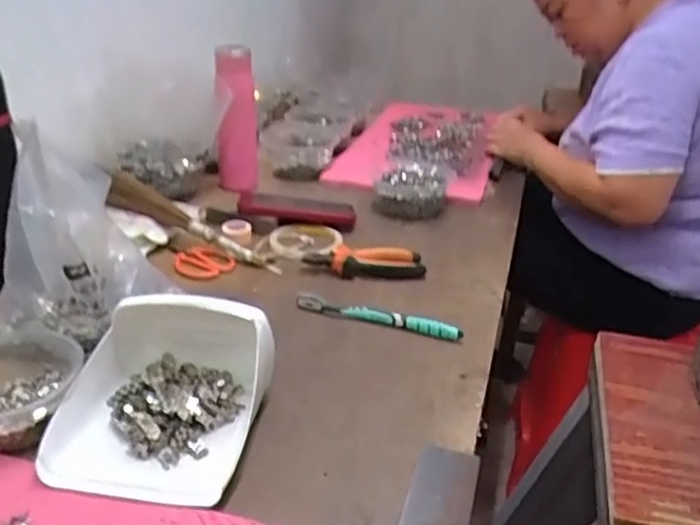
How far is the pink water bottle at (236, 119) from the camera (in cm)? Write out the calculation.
Opposite edges: (234, 45), (239, 192)
Actual size parallel to the image plane ≈ 23.0 cm
Size in pixels = sqrt((239 - 234)^2 + (192 - 45)^2) = 147 px
Focal length ≈ 670 px
Depth = focal length * actual size / size in pixels = 670 * 23.0 / 147 = 104.8 cm
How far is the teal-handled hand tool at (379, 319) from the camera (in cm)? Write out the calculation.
Opposite edges: (296, 299), (464, 334)
Actual size parallel to the image plane ≈ 18.9 cm
Size in pixels = sqrt((464 - 296)^2 + (334 - 299)^2) = 172 px
Depth = focal length * actual size / size in pixels = 670 * 18.9 / 172 = 73.6 cm
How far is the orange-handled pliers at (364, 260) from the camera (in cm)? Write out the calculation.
Opposite edges: (303, 261), (421, 261)
Actual size parallel to the image plane ≈ 15.0 cm
Size in pixels = 421 - 303 = 118 px
Depth = focal length * actual size / size in pixels = 670 * 15.0 / 118 = 85.2 cm
